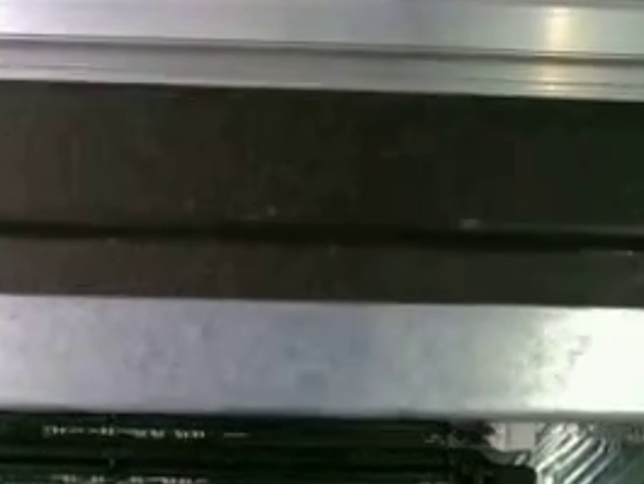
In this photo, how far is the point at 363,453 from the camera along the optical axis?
0.20m

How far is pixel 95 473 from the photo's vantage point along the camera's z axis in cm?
19.8

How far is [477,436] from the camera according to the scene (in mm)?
199

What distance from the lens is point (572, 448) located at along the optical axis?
21.1cm

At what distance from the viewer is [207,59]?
233mm

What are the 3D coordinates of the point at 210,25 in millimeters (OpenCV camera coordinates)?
(-27, -53, 234)

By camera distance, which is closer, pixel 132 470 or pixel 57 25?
pixel 132 470

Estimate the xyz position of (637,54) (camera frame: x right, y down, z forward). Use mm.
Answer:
(78, -47, 246)

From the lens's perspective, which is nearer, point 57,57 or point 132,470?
point 132,470

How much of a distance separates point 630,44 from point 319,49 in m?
0.08

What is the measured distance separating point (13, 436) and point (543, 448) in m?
0.11

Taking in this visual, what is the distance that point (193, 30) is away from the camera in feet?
0.77

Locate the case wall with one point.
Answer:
[244, 341]

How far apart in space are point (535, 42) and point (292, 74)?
61 mm

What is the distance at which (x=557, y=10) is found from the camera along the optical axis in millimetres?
243

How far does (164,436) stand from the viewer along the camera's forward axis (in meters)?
0.20

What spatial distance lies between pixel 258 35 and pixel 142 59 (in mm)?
29
